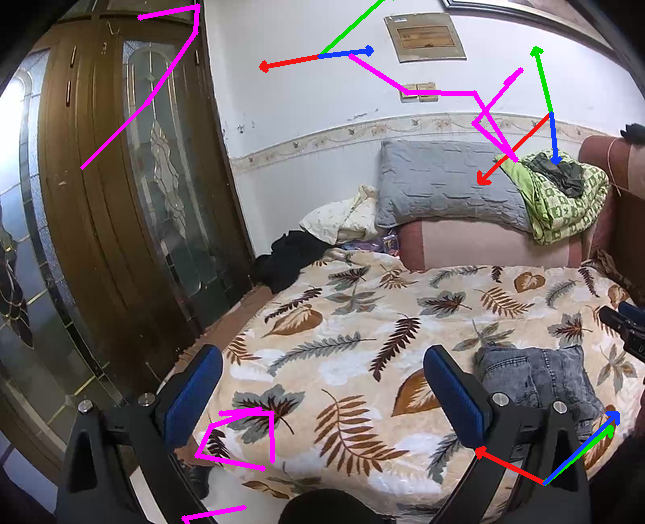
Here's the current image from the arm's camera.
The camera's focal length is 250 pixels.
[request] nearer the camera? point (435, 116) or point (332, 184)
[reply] point (435, 116)
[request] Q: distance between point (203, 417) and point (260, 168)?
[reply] around 127.1 cm
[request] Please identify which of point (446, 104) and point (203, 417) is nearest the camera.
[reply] point (203, 417)
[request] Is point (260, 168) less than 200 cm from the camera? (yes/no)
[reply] yes
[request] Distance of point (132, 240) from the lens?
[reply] around 76.6 cm
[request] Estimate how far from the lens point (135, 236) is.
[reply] around 78.1 cm
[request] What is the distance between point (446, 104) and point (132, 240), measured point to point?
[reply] around 144.6 cm
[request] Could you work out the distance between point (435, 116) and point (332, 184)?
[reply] around 61.3 cm
